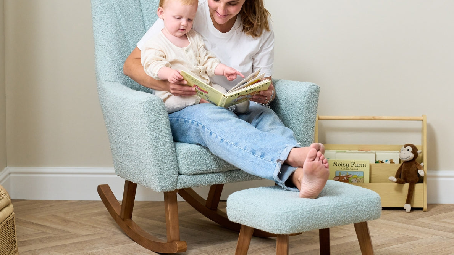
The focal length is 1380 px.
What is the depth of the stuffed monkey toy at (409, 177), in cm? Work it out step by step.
Endpoints: (410, 143), (407, 212)
Actual size ~ 29.4 cm
Size in pixels = sqrt((410 - 407)**2 + (212 - 143)**2) = 69 px
Distance from the camera = focal length * actual size / size in pixels = 1380 * 29.4 / 69 = 588.0 cm
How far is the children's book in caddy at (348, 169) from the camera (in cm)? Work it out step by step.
Endpoints: (329, 170), (369, 171)
Actual size ~ 17.4 cm
Size in pixels = sqrt((369 - 329)**2 + (171 - 170)**2) = 40 px
Distance from the camera = focal length * actual size / size in pixels = 1380 * 17.4 / 40 = 600.3 cm
